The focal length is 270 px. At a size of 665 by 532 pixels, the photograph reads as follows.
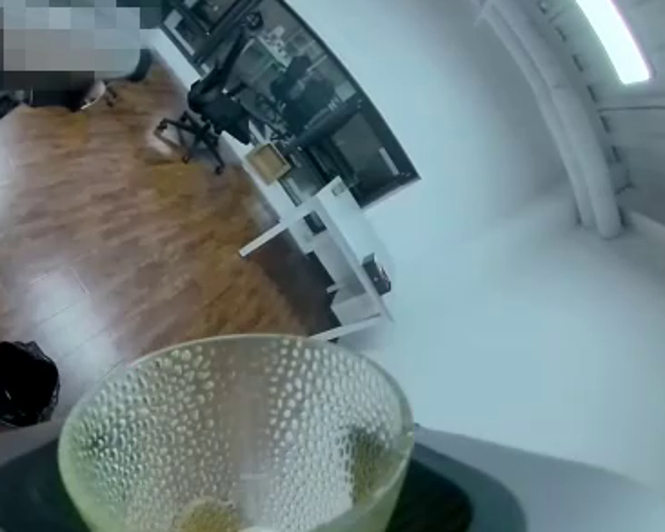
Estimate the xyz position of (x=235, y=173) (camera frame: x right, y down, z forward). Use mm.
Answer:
(-855, -876, 2376)

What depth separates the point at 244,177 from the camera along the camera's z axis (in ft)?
8.160

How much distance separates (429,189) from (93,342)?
2.535 meters

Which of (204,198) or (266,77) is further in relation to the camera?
(266,77)

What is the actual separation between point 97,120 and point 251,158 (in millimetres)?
1520

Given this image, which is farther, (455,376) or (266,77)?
(266,77)

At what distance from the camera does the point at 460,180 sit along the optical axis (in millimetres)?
2283

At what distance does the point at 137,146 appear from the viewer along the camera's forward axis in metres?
1.474

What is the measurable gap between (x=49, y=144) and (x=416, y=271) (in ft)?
9.563

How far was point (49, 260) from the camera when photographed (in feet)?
2.438

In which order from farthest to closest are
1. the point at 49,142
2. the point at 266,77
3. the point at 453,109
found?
the point at 266,77, the point at 453,109, the point at 49,142

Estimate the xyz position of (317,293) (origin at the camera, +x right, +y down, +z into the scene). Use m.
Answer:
(-0.137, 0.251, 2.576)

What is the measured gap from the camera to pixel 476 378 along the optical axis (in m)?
1.315

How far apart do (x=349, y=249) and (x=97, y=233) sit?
137.7 cm

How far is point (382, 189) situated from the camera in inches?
101.78

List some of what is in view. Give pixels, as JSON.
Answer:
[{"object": "cup", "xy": [238, 489]}]

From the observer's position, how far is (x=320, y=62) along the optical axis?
2.284 m

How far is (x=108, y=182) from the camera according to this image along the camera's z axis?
1.164 meters
